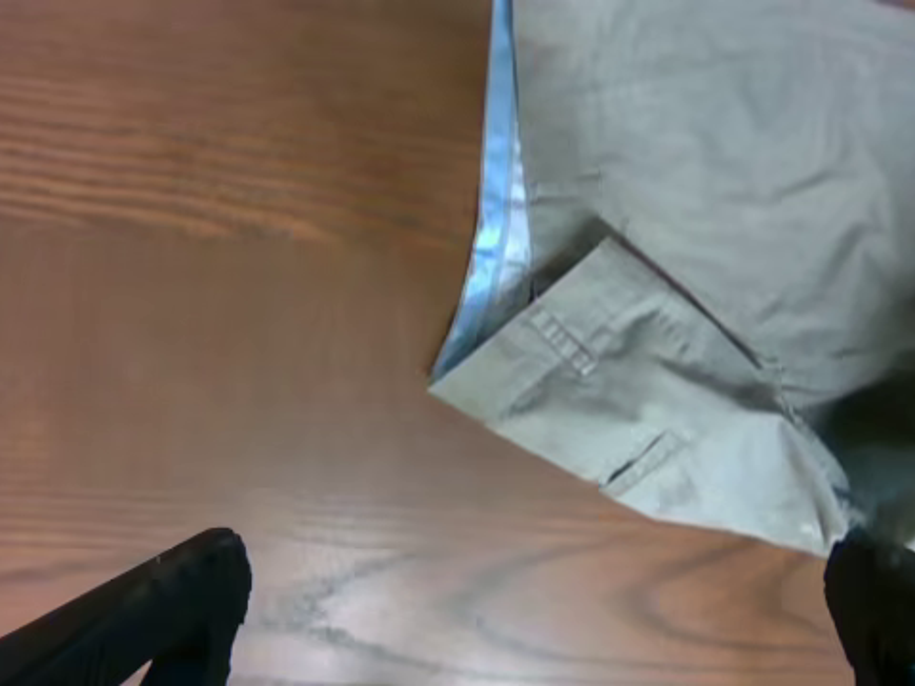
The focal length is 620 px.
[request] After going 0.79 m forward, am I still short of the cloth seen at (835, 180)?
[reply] No
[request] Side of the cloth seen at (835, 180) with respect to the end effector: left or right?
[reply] I'm going with right.
